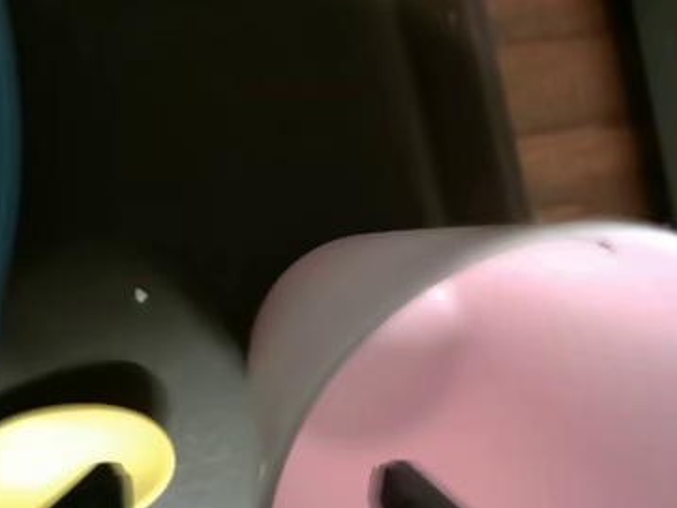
Looking through the camera, the point at x=436, y=186 is about 16.3cm away.
The point at x=2, y=351 appears at a camera distance of 12.9cm.
The z-distance from the camera to the point at x=257, y=10 is 14.7cm.
Between the point at x=436, y=186 and the point at x=90, y=128, the distance is 8.7cm.
Relative to the camera, the point at x=64, y=338 sits at a depth of 13.4cm.
In camera coordinates, the point at x=240, y=490 has a depth of 14.9cm.
